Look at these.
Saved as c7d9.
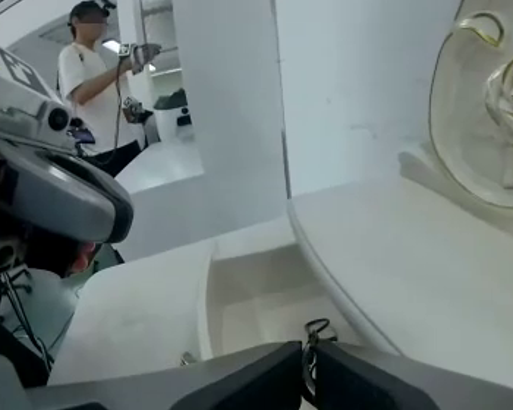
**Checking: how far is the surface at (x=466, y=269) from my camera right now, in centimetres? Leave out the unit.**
8.5

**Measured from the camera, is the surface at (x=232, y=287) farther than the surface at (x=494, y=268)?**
yes

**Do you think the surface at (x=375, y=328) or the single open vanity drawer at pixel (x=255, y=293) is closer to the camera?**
surface at (x=375, y=328)

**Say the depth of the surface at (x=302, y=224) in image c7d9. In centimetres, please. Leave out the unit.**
15.2

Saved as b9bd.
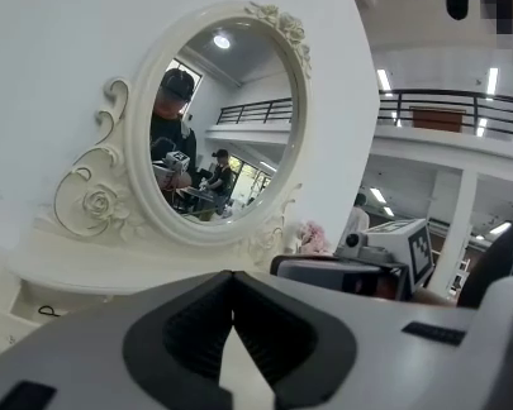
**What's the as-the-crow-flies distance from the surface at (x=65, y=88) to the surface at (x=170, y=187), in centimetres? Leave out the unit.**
31.1

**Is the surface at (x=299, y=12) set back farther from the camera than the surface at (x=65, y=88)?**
yes

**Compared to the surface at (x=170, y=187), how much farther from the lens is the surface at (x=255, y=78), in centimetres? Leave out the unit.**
8.2

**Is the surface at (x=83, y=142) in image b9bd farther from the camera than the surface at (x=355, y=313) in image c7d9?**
yes

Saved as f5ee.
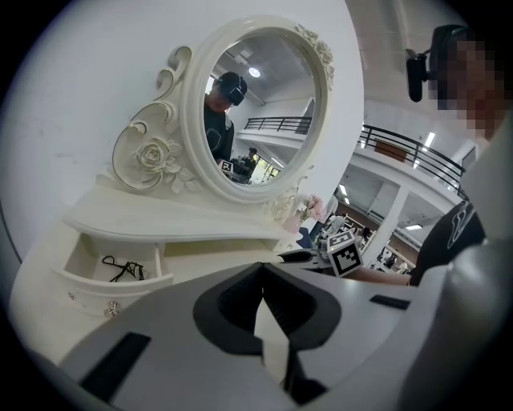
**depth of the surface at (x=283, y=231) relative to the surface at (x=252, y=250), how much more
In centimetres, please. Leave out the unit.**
7.9

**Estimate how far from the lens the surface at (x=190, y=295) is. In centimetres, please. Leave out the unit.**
5.1

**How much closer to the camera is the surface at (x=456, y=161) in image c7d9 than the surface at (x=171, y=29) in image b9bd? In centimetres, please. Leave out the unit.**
13.3

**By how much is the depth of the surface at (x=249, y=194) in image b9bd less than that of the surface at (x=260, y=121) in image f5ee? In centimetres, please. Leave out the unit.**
422.2

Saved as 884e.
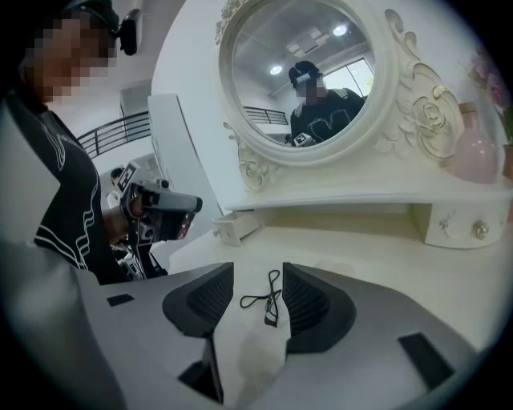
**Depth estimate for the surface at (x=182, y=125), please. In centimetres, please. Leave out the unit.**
79.2

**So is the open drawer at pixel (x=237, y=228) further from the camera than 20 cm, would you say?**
yes

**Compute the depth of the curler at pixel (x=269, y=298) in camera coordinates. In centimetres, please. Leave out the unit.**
15.0

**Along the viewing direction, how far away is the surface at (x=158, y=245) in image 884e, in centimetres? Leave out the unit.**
68.1

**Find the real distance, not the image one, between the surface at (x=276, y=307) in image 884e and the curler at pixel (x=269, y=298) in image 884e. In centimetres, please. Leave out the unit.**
1.9

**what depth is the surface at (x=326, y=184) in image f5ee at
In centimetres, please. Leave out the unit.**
79.2

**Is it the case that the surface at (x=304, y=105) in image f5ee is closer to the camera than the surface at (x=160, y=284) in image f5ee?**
no

